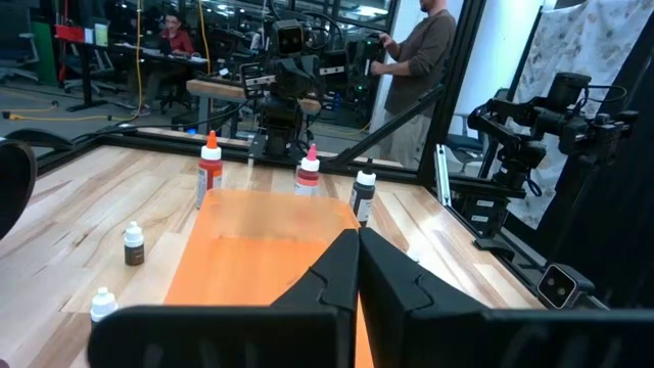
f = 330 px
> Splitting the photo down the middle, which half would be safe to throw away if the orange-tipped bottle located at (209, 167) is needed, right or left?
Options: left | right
right
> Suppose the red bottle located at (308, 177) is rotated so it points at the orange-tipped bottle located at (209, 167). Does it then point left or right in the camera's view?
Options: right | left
left
